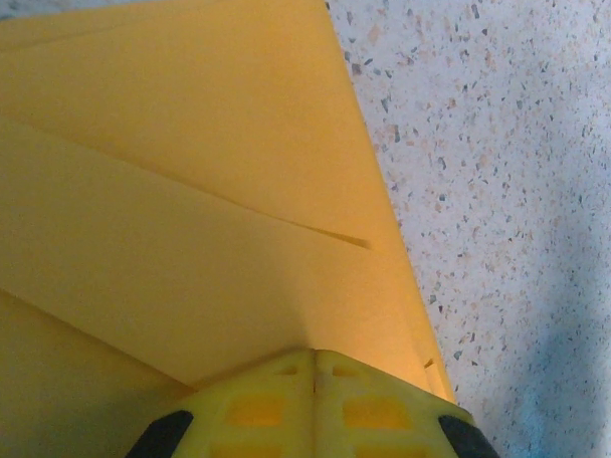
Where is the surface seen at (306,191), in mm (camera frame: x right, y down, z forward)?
(0, -8, 87)

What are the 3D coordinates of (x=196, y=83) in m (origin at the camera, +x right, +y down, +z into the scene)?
(-0.020, -0.027, 0.071)

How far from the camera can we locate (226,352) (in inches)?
3.12

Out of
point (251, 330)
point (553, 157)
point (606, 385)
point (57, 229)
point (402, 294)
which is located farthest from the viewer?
point (606, 385)

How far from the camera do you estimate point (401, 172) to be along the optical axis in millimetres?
110

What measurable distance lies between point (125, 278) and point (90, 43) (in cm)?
3.8

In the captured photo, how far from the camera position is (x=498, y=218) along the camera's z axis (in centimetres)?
14.2

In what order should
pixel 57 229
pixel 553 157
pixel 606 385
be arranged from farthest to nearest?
pixel 606 385, pixel 553 157, pixel 57 229

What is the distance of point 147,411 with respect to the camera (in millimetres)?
72

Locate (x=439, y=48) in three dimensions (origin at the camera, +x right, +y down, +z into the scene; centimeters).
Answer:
(4.0, -5.4, 11.6)

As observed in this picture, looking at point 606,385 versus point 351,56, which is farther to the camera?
point 606,385

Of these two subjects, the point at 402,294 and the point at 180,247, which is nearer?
the point at 180,247

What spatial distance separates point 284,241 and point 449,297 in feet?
0.231

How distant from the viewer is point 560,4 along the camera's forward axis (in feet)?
0.523

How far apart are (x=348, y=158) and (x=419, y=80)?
0.039m

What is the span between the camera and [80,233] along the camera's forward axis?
0.063 metres

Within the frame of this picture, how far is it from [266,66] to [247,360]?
0.199ft

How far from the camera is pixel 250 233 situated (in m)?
0.079

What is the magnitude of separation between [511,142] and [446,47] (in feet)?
0.157

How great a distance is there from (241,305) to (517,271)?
12.1cm

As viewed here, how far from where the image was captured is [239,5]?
75 mm

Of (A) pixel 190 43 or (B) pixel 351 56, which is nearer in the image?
(A) pixel 190 43

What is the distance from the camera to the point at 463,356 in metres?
0.135
